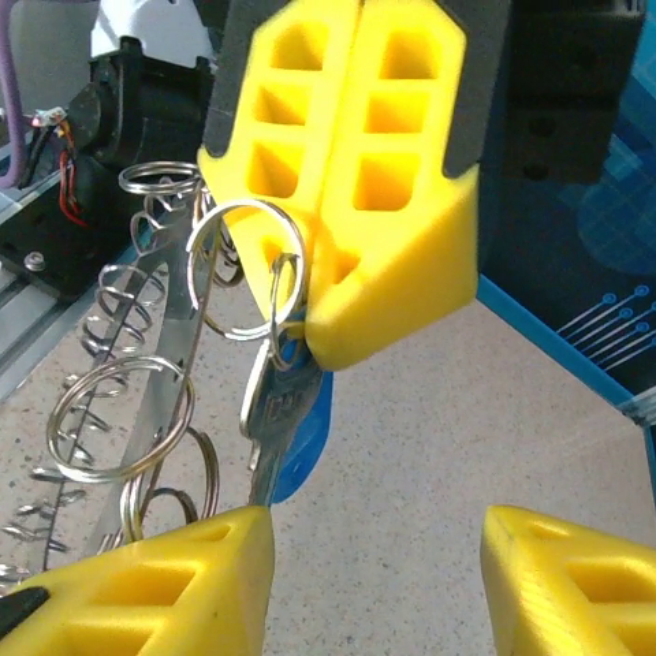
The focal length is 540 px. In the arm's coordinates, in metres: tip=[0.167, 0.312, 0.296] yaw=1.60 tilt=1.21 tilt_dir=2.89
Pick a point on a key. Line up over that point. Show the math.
Key: pixel (279, 397)
Spot straight below the gripper: below the picture
Error right in the picture ≈ -0.022 m
Error up in the picture ≈ 0.019 m
Picture right, in the arm's axes = (cos(yaw), sin(yaw)) = (cos(1.60), sin(1.60)) = (-0.029, 1.000)
Picture up, in the arm's axes = (-sin(yaw), cos(yaw)) = (-1.000, -0.029)
Move = error right * picture right + error up * picture up = -0.022 * (-0.029, 1.000) + 0.019 * (-1.000, -0.029) = (-0.018, -0.023) m
New position = tip + move = (0.167, 0.312) + (-0.018, -0.023) = (0.149, 0.289) m
Length of the move = sqrt((-0.018)^2 + (-0.023)^2) = 0.029 m
Lined up already (within 0.02 m)? 0.029 >= 0.02, so no
